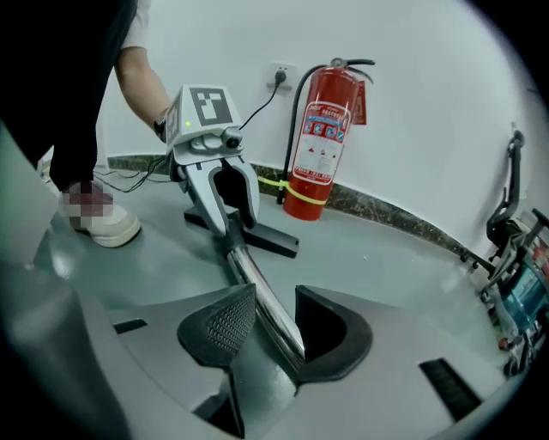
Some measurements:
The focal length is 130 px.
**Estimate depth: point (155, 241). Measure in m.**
0.204

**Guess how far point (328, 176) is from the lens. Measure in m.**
0.324

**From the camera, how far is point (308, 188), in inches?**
13.5

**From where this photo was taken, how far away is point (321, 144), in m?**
0.281

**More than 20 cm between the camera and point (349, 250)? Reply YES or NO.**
YES

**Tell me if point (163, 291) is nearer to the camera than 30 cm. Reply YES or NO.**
YES

